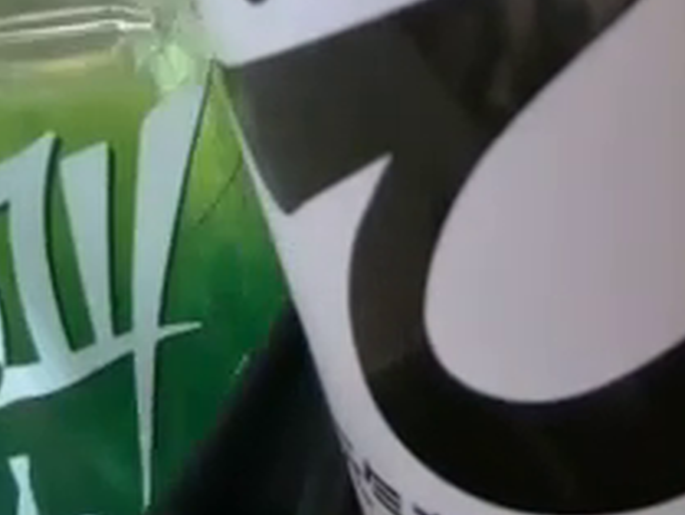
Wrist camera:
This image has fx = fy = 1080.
In this image, the depth of pixel (136, 221) is roughly 136 millimetres.
Judging by eye, pixel (83, 290) is 138 millimetres from the camera.
The depth of pixel (99, 388) is 144 millimetres.
The range from the camera to pixel (31, 234) is 133 millimetres.
